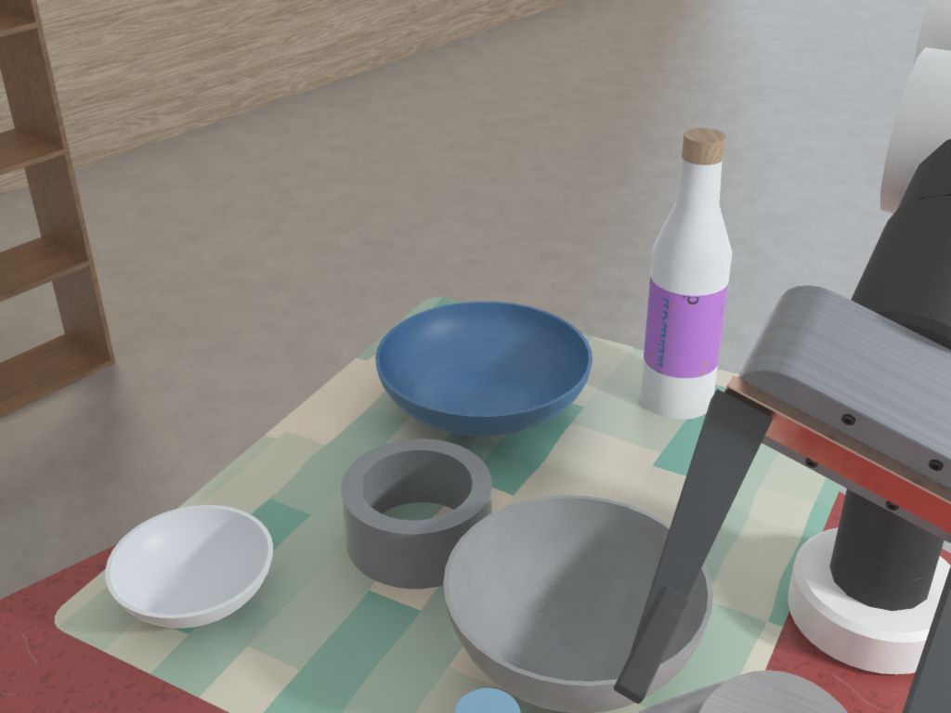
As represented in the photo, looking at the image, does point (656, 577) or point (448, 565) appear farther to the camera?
point (448, 565)

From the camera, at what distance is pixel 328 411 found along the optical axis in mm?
901

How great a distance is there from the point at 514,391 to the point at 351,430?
141mm

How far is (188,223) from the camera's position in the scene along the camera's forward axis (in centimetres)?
273.1

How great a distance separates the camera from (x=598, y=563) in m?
0.711

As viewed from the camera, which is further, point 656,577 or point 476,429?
point 476,429

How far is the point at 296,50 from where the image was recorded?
3.496 m

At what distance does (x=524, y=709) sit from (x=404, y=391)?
325mm

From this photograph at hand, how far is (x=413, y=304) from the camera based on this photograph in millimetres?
2369

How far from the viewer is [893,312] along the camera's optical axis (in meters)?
0.417

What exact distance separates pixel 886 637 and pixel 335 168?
8.393ft

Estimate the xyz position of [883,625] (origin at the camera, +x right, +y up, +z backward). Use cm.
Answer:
(24.2, -16.0, -64.8)

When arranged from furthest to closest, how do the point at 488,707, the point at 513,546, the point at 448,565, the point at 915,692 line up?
the point at 513,546 → the point at 448,565 → the point at 488,707 → the point at 915,692

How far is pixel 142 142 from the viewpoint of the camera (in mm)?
3169

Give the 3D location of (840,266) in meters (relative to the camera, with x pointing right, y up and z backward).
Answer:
(0.839, 0.206, -2.503)

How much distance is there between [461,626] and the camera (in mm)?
612

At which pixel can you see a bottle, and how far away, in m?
(688, 287), 0.823 m

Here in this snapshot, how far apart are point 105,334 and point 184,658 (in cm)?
157.6
